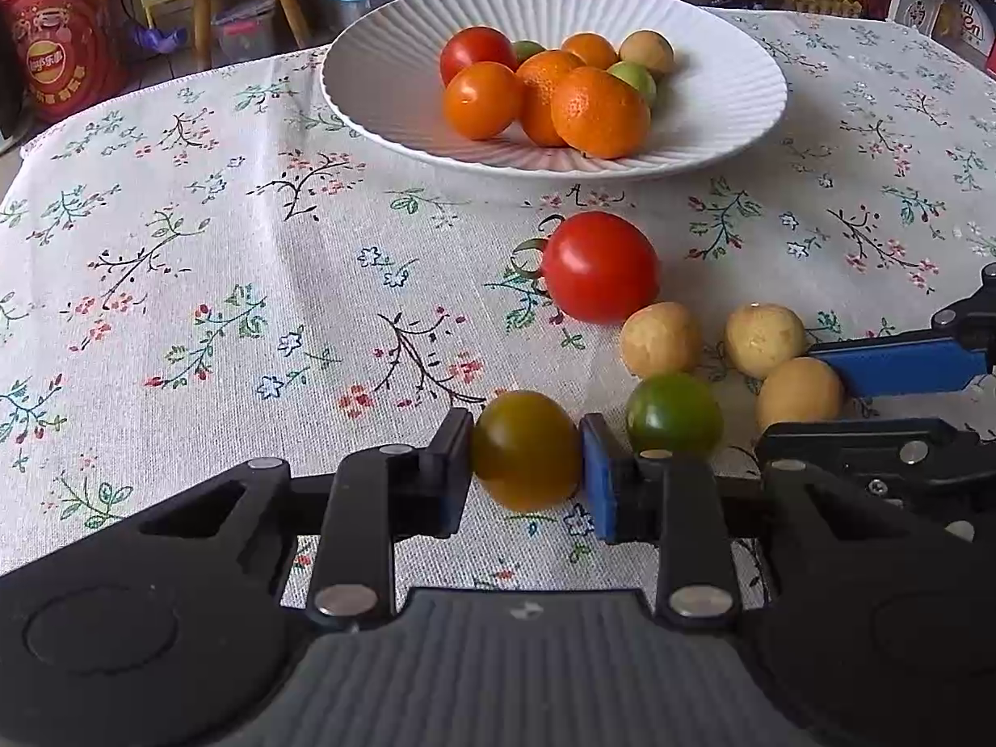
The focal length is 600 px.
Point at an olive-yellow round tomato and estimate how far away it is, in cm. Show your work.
Location: (524, 447)
Opposite edges: (527, 391), (527, 512)
Size in pixels = 512 − 391 = 121 px
Actual size ≈ 3.1 cm
Depth = focal length × actual size / size in pixels = 600 × 3.1 / 121 = 15.4 cm
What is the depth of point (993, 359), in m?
0.121
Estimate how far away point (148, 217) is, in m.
0.229
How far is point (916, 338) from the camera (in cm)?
13.6
